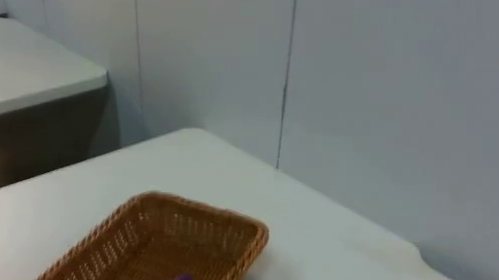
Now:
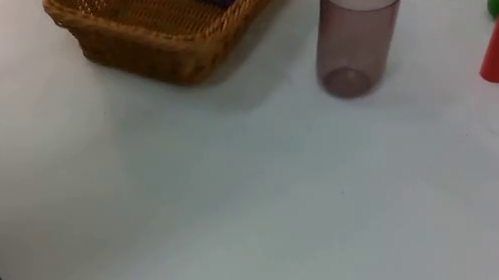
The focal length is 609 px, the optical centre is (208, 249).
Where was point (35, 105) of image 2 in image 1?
out of view
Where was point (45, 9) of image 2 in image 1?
out of view
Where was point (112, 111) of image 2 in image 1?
out of view
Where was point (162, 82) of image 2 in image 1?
out of view
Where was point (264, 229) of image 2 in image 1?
out of view
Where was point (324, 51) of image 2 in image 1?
out of view
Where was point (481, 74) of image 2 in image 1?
out of view
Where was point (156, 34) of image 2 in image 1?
out of view
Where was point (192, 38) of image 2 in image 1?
out of view
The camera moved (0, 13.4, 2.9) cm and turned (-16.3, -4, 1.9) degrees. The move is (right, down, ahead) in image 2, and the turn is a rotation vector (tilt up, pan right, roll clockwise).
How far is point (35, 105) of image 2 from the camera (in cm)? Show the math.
In image 1: out of view, so can't triangulate
Depth ≈ 61.4 cm
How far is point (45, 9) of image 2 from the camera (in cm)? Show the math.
In image 1: out of view, so can't triangulate
Depth ≈ 60.4 cm
